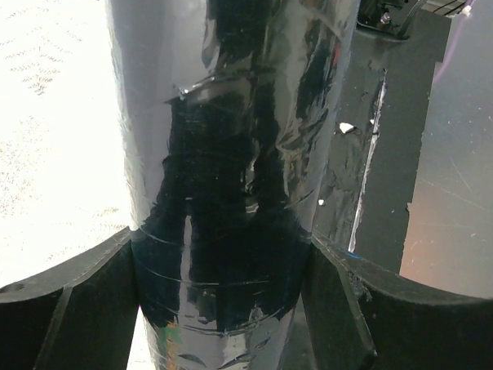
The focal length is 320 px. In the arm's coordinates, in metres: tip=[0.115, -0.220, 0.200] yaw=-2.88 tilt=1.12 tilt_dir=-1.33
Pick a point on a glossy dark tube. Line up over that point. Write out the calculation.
Glossy dark tube: at (228, 77)
Where the gripper would land: (222, 228)
Offset right in the picture ≈ -0.003 m
Offset up in the picture ≈ 0.021 m
Picture right, in the arm's axes = (cos(yaw), sin(yaw)) = (cos(-2.88), sin(-2.88)) = (-0.966, -0.259)
Picture up, in the arm's axes = (-sin(yaw), cos(yaw)) = (0.259, -0.966)
Move = offset right * picture right + offset up * picture up = -0.003 * (-0.966, -0.259) + 0.021 * (0.259, -0.966) = (0.008, -0.020) m
Target = tip + move = (0.115, -0.220) + (0.008, -0.020) = (0.123, -0.240) m
Distance to move = sqrt(0.008^2 + (-0.020)^2) = 0.022 m
Lined up before the move (within 0.02 m)? 0.022 >= 0.02, so no
